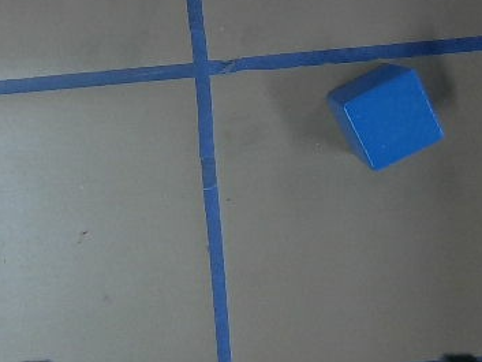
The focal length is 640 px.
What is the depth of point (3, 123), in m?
0.44
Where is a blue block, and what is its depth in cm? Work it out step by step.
Pixel: (385, 115)
Edge pixels: (365, 74), (406, 156)
Size in pixels = √((406 − 365)² + (156 − 74)²) = 92 px
Actual size ≈ 6.1 cm
Depth = focal length × actual size / size in pixels = 640 × 6.1 / 92 = 42.4 cm
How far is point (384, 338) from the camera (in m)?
0.47
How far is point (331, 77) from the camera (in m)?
0.44
